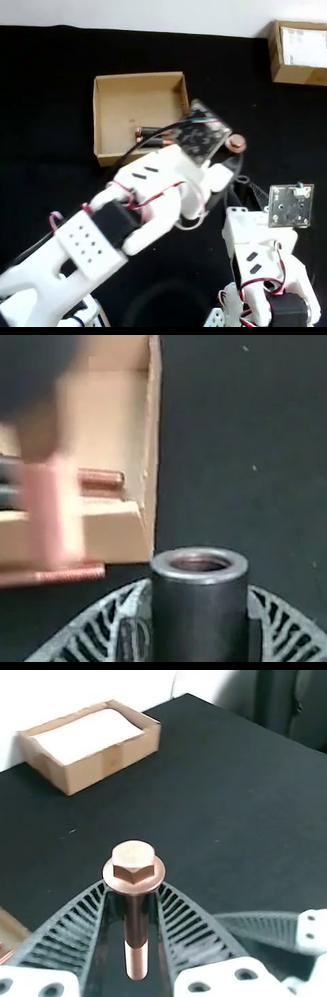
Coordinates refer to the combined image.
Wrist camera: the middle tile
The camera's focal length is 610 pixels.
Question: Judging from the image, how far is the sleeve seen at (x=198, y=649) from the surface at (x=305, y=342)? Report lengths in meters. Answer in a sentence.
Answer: The real-world distance between the sleeve seen at (x=198, y=649) and the surface at (x=305, y=342) is approximately 0.319 m.

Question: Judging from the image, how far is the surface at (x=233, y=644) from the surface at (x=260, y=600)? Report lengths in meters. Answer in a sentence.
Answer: The real-world distance between the surface at (x=233, y=644) and the surface at (x=260, y=600) is approximately 0.013 m.

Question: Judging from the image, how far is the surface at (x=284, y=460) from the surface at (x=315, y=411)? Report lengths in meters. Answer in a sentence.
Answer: The real-world distance between the surface at (x=284, y=460) and the surface at (x=315, y=411) is approximately 0.045 m.

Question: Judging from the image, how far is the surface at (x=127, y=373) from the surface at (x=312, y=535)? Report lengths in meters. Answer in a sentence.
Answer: The real-world distance between the surface at (x=127, y=373) and the surface at (x=312, y=535) is approximately 0.168 m.

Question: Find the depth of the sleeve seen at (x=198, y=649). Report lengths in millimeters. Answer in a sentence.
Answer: The range from the camera to the sleeve seen at (x=198, y=649) is 122 mm.

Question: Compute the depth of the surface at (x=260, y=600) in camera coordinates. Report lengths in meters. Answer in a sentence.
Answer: From the lens, the surface at (x=260, y=600) is about 0.132 m away.

